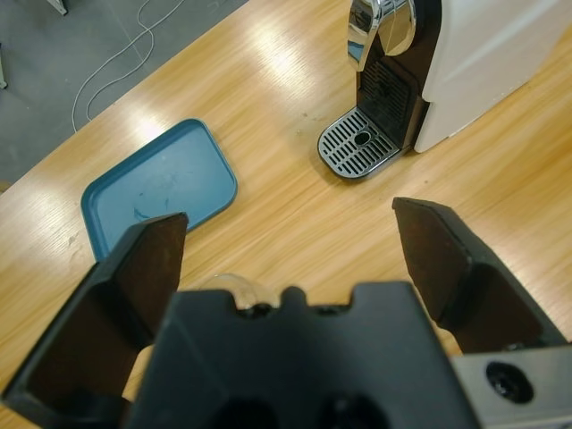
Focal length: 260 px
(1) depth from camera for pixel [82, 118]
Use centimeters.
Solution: 164.4 centimeters
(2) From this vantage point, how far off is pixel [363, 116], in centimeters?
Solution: 33.0 centimeters
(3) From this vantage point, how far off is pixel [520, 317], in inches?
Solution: 2.4 inches
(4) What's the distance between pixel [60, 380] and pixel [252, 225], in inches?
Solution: 11.9 inches
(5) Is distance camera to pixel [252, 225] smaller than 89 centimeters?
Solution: yes
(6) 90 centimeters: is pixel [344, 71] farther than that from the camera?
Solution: no
